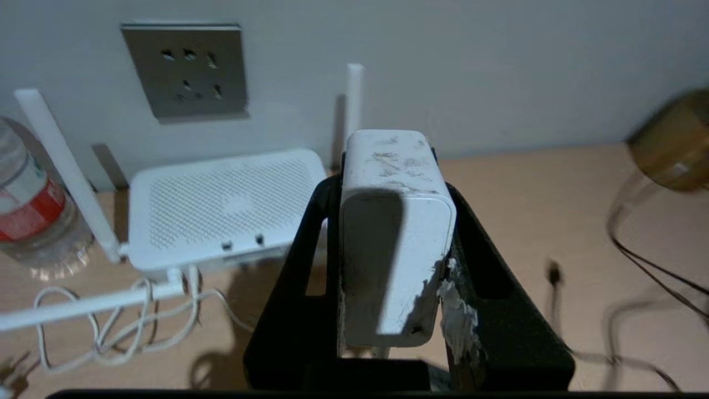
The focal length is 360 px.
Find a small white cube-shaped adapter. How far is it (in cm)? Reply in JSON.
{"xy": [397, 206], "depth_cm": 9.0}
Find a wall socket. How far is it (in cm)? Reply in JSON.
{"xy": [188, 57], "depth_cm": 30.2}
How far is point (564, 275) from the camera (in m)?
0.428
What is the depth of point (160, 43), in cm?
28.6
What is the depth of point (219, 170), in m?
0.419
